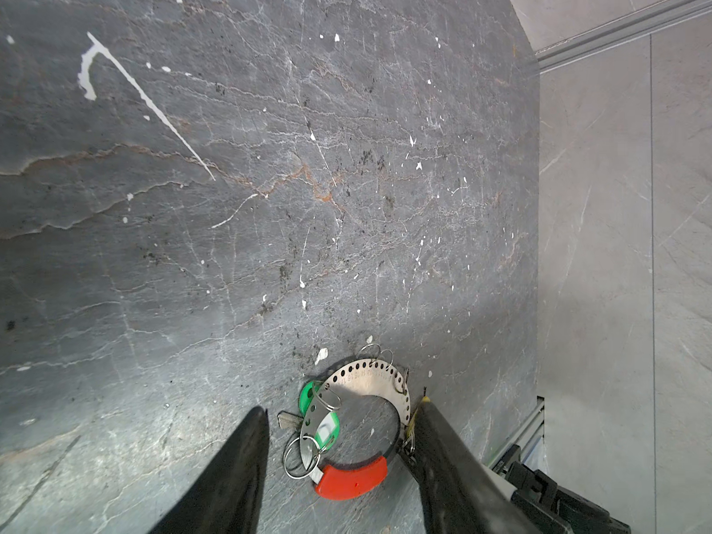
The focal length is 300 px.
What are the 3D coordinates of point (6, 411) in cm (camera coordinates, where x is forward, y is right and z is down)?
(10.3, -12.4, 4.8)

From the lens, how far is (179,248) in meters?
0.141

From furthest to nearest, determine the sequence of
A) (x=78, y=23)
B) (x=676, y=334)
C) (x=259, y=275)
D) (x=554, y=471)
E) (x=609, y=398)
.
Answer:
(x=554, y=471)
(x=609, y=398)
(x=676, y=334)
(x=259, y=275)
(x=78, y=23)

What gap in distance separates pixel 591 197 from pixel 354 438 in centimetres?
71.5

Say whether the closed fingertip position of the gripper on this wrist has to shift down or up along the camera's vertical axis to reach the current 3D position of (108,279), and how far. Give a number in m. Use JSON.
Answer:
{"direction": "up", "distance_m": 0.042}

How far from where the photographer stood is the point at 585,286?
667mm

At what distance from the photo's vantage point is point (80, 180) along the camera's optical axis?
0.114m

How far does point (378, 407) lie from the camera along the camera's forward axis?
260 mm

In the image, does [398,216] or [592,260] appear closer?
[398,216]

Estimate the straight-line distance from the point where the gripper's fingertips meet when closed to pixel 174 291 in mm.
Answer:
101

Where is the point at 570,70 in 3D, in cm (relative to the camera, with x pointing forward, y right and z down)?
(68.4, 48.8, -41.9)

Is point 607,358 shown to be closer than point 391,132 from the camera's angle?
No

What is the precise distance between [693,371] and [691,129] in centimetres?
41.0

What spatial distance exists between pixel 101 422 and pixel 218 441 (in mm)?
56

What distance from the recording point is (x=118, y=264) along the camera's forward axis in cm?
12.4

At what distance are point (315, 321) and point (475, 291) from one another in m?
0.278

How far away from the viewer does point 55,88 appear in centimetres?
10.7

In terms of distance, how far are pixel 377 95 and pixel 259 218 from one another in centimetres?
15.4

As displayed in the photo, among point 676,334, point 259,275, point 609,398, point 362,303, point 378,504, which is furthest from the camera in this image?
point 609,398

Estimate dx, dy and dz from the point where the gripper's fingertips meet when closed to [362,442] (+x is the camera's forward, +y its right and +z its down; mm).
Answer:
(151, 10, 84)

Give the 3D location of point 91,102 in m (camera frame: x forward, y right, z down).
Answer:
(0.115, -0.109, -0.063)

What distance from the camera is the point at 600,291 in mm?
650

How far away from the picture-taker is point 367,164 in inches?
9.54

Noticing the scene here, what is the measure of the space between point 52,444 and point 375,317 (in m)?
0.196

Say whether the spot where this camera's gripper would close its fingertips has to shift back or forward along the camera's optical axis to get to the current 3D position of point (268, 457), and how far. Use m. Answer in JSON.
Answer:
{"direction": "back", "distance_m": 0.021}

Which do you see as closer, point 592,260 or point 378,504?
point 378,504

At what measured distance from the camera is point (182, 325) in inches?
5.67
